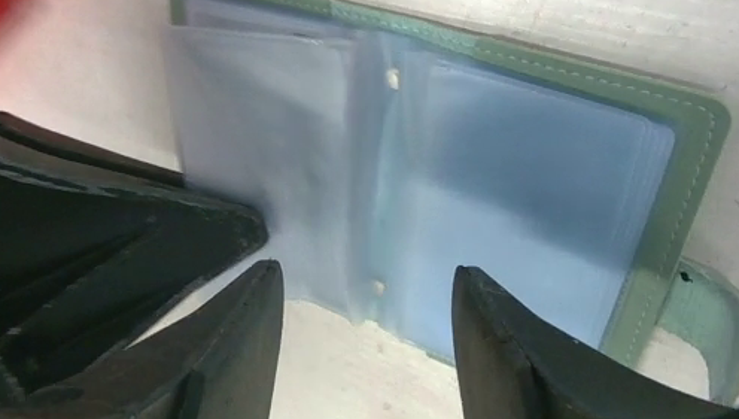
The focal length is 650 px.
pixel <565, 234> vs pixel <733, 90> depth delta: 1.3 inches
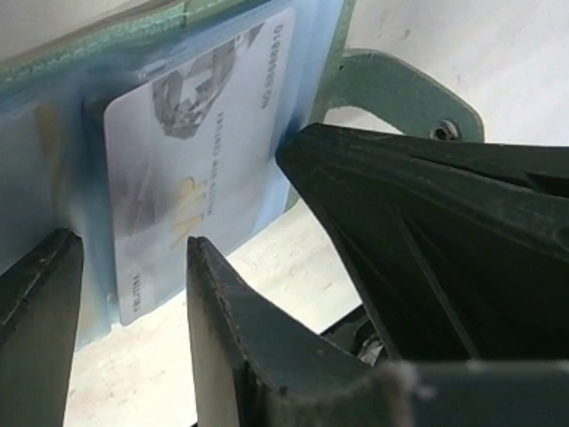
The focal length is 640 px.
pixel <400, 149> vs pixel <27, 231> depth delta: 1.7 inches
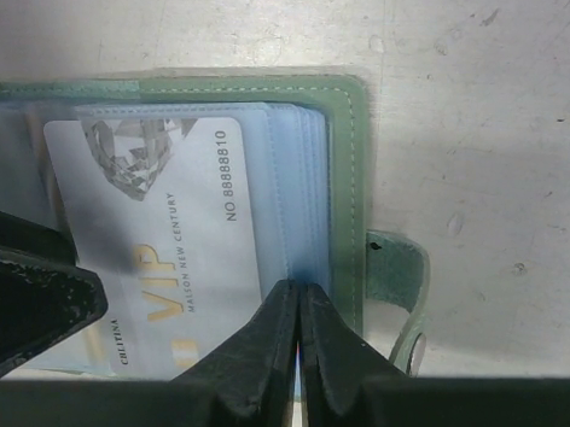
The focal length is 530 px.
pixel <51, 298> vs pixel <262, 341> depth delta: 1.4 inches
